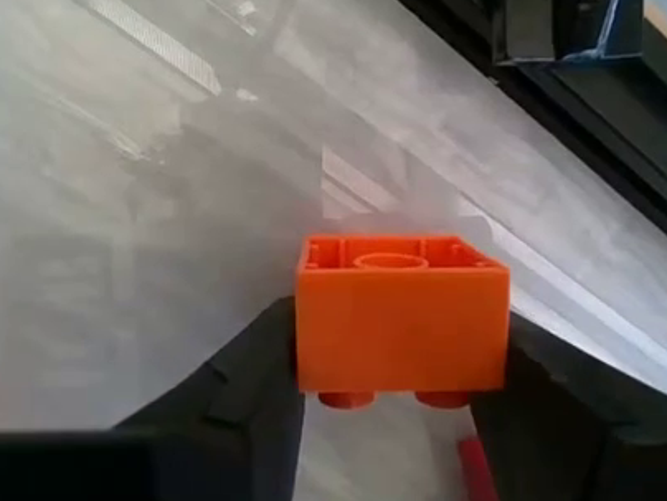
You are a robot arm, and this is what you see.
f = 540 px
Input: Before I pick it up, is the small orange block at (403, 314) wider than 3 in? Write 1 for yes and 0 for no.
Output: 0
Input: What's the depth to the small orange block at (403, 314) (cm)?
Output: Around 8.4 cm.
